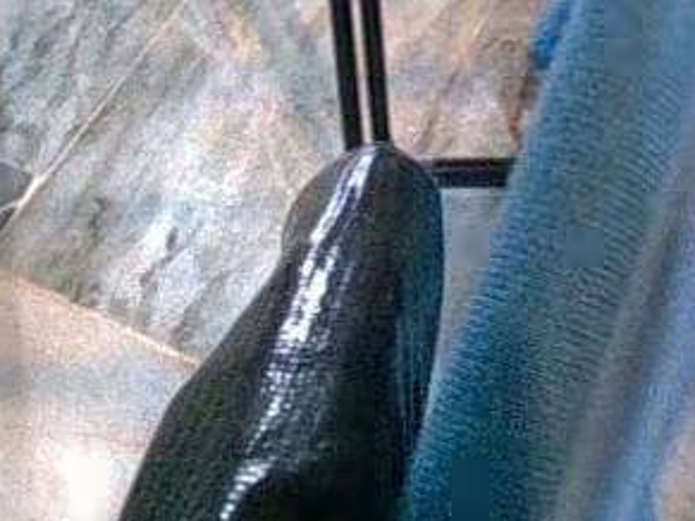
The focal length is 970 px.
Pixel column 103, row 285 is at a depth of 91.0 cm.
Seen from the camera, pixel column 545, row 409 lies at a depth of 8.4 cm.
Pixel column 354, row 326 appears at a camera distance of 6.9 cm.
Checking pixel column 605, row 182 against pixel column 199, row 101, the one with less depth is pixel column 605, row 182.
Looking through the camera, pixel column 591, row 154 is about 9.3 cm away.
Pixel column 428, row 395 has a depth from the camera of 7.9 cm.
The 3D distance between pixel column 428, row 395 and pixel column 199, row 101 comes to 93.1 cm.
